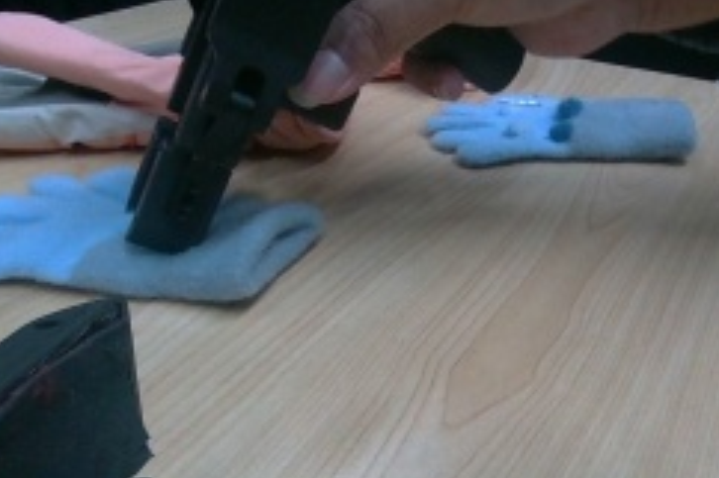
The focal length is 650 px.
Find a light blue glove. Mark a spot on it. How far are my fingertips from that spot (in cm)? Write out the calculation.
Where the fingertips would meet: at (447, 346), depth ≈ 11.4 cm
Light blue glove: at (515, 129), depth ≈ 33.7 cm
Forward = object depth - fingertip depth = 33.7 - 11.4 = 22.3 cm
Right of the fingertips ≈ 5.5 cm
Down from the fingertips ≈ -9.9 cm
Distance = sqrt(forward^2 + right^2 + down^2) = sqrt(22.3^2 + 5.5^2 + (-9.9)^2) = 25.0 cm
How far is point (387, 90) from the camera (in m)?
0.404
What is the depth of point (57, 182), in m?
0.271
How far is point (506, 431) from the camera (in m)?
0.175
